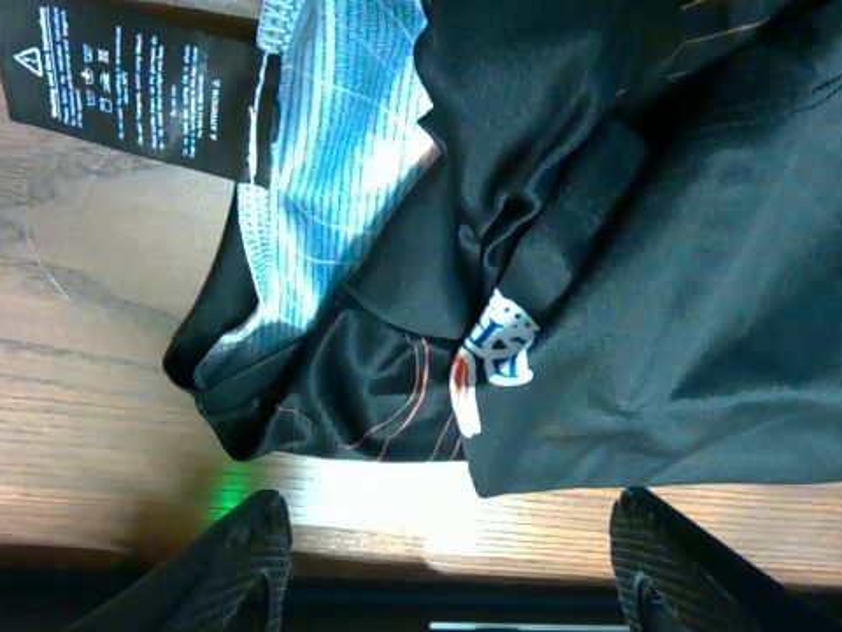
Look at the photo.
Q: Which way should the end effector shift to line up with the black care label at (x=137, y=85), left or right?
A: left
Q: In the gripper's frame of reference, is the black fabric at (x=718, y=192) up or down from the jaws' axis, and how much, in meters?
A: up 0.042 m
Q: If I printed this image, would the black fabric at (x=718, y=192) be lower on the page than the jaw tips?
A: no
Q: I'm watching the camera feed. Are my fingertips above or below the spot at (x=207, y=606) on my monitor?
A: above
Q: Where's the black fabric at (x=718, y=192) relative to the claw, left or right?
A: right
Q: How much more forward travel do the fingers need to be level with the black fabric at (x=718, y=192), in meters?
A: approximately 0.055 m
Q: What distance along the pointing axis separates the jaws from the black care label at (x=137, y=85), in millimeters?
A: approximately 62 mm
